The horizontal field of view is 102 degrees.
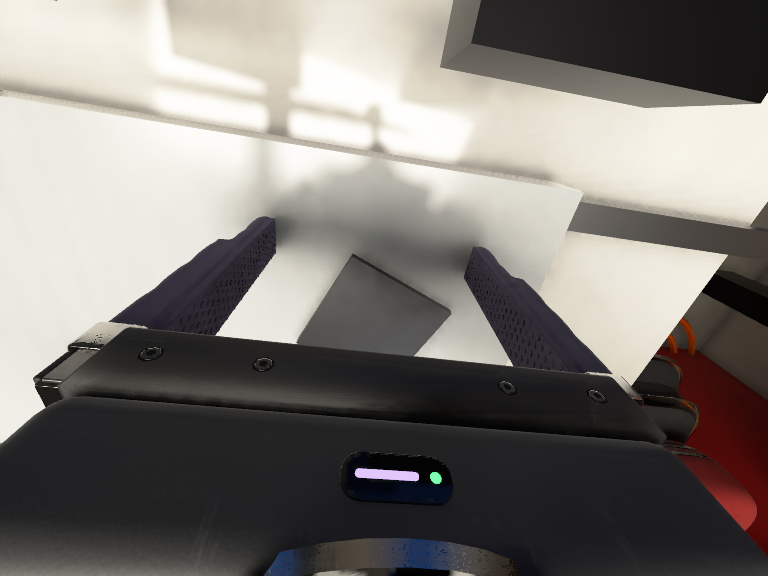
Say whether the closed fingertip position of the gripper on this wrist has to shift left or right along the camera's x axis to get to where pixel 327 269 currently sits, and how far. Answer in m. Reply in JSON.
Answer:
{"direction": "left", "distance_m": 0.035}

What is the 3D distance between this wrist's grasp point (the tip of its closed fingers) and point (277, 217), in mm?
67

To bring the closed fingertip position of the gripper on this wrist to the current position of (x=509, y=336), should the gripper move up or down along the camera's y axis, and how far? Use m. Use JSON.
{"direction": "down", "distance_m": 0.048}

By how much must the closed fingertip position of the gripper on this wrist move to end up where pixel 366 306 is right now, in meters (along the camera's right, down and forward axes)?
(-0.007, 0.040, 0.025)

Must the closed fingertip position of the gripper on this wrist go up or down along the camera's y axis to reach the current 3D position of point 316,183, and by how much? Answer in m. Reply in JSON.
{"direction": "up", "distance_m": 0.040}

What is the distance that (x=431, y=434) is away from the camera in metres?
0.061

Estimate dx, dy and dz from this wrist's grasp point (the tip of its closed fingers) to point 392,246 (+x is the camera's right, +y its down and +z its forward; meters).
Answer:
(0.012, -0.003, 0.009)

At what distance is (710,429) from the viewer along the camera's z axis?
3.258 ft

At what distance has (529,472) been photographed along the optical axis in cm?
5.7

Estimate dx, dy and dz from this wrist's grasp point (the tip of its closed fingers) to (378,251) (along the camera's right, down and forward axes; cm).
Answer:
(0.2, 0.0, 1.0)

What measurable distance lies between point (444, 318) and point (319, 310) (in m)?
0.096

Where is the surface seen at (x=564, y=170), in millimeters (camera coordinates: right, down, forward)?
(136, -88, 233)

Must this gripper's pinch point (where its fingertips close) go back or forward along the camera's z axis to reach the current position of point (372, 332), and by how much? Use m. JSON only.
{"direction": "forward", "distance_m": 0.037}

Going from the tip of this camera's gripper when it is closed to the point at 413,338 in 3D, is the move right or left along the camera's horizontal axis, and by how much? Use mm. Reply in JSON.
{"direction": "right", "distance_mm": 30}

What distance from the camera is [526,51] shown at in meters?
0.075

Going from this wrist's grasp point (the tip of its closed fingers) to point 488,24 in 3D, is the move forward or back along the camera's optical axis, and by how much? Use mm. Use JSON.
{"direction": "back", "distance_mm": 134}

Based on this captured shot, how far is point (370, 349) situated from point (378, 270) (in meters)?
0.070

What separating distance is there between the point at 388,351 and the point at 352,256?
8.8 cm

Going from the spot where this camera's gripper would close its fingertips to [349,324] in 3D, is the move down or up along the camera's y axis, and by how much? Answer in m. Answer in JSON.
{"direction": "down", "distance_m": 0.054}

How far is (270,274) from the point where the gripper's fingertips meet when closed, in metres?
0.079
